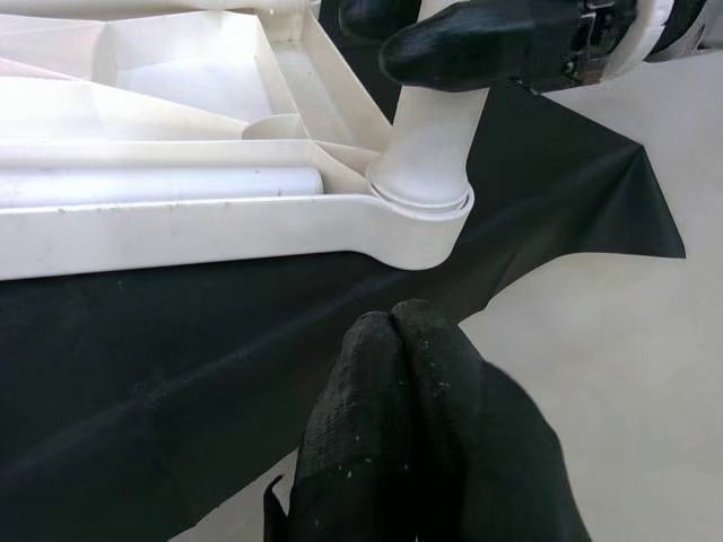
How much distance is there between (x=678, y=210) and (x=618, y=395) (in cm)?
25.5

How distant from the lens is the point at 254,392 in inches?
8.86

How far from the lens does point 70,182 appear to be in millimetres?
210

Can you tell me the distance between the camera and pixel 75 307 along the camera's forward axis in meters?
0.215

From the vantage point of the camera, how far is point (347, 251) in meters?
0.273

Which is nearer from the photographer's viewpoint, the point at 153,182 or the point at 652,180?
the point at 153,182

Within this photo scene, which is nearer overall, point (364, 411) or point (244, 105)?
point (364, 411)

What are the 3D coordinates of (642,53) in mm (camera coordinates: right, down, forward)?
(105, -83, 175)

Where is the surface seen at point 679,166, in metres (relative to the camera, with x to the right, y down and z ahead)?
(0.301, -0.101, 0.443)

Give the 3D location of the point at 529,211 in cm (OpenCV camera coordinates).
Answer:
(12.2, -4.5, 34.7)

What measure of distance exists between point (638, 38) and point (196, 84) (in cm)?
29.0

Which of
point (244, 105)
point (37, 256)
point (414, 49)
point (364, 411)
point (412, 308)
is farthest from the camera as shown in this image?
point (244, 105)

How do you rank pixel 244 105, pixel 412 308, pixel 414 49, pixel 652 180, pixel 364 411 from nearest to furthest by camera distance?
1. pixel 364 411
2. pixel 412 308
3. pixel 414 49
4. pixel 244 105
5. pixel 652 180

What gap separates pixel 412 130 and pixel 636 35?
9.7 cm

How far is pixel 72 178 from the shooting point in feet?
0.693

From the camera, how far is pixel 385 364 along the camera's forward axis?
0.072 metres

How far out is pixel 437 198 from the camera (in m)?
0.247

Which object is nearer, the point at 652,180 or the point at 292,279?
the point at 292,279

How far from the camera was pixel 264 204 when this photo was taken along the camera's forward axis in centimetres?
22.7

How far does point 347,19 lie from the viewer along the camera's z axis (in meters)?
0.229

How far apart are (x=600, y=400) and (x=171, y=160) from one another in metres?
0.600

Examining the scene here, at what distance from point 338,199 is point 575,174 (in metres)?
0.253

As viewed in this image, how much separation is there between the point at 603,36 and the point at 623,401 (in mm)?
538
